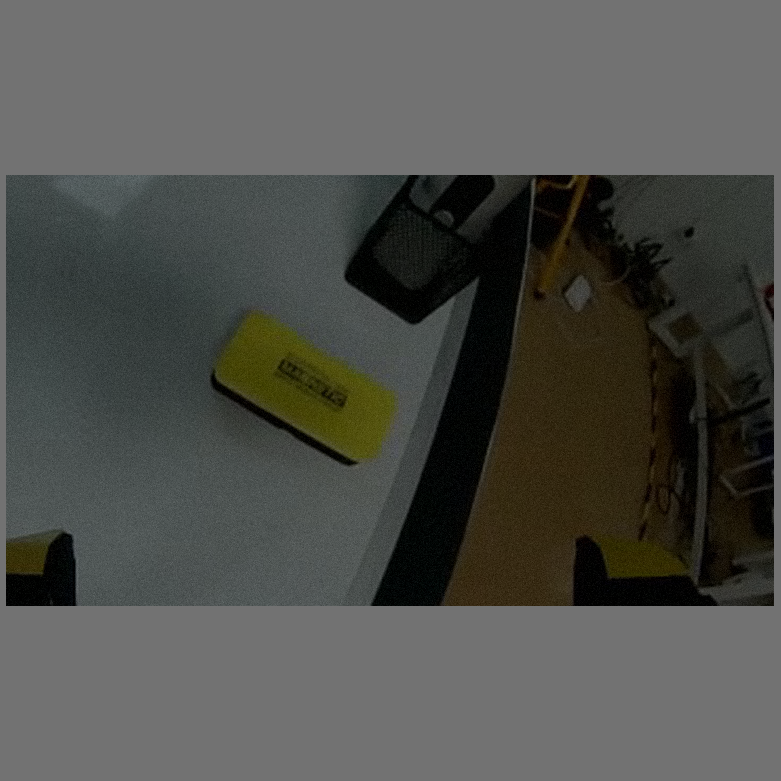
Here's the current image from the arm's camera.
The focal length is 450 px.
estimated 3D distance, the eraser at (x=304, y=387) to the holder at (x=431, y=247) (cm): 12.0
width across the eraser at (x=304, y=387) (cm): 5.4
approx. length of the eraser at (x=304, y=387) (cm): 11.4
